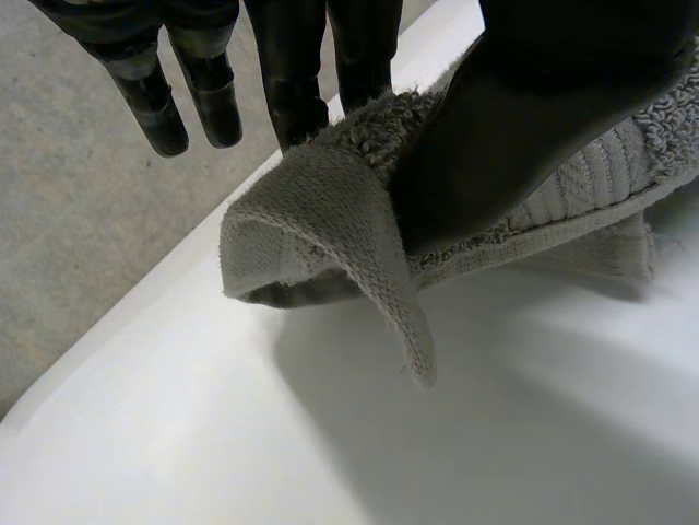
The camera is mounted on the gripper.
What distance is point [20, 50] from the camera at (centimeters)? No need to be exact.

47 cm

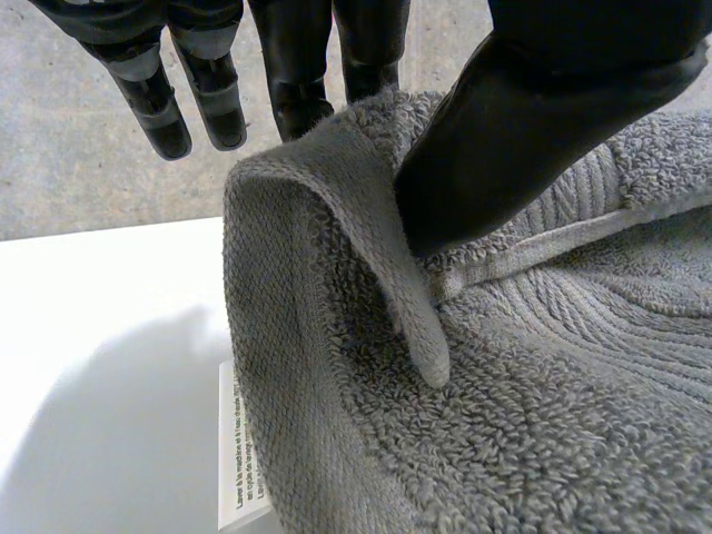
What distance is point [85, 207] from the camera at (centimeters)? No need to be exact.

46 cm

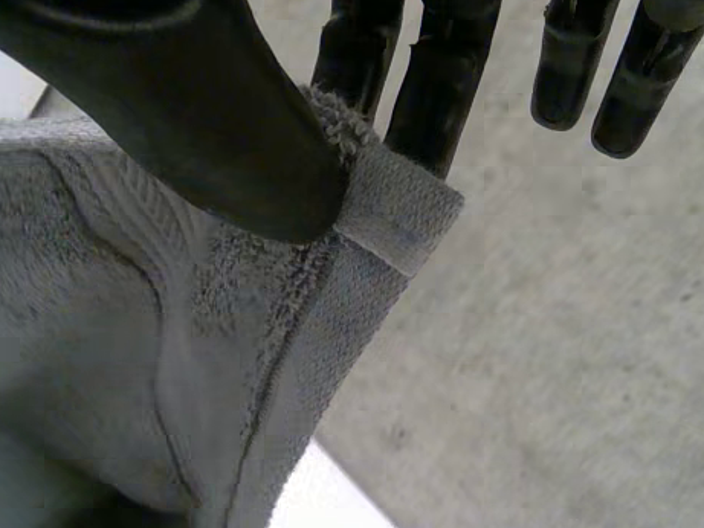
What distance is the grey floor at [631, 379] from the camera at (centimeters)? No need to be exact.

55 cm

